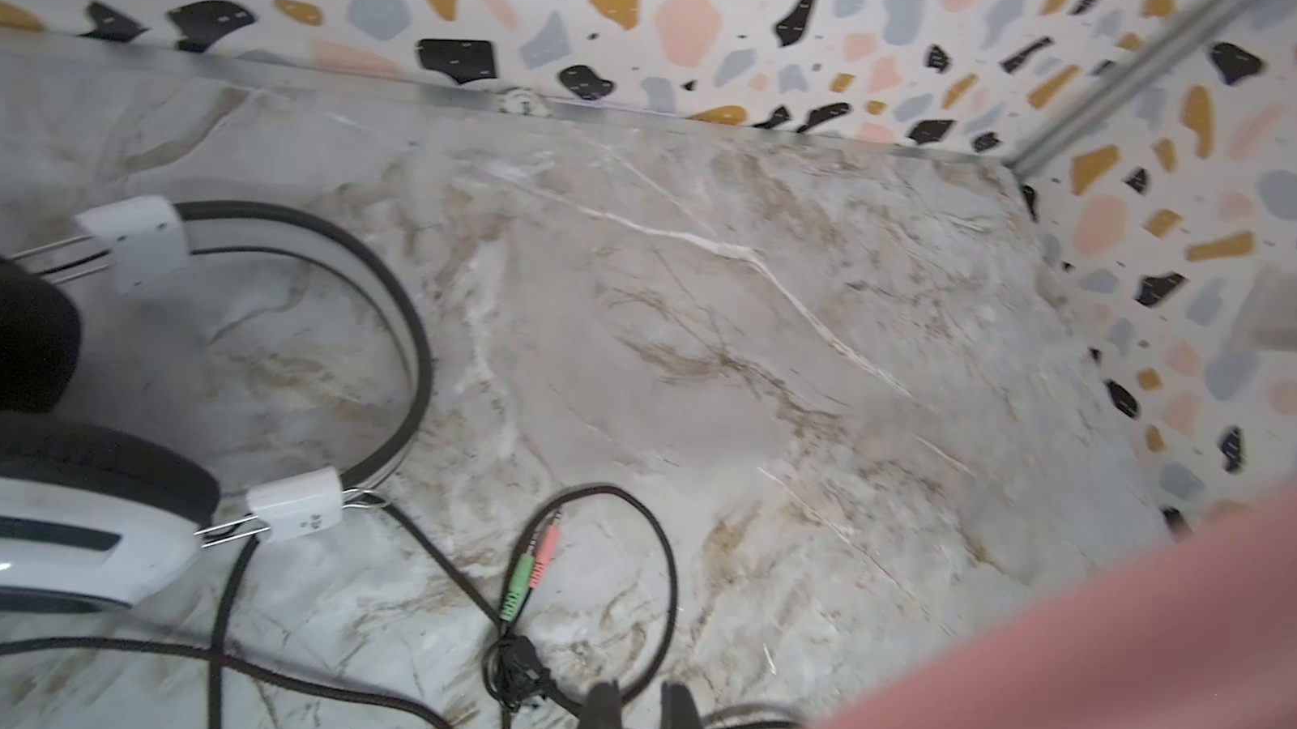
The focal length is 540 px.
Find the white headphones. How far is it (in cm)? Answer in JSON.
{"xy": [40, 513], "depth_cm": 17.9}
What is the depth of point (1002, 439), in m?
0.496
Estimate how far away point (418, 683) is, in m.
0.279
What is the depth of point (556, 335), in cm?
36.8
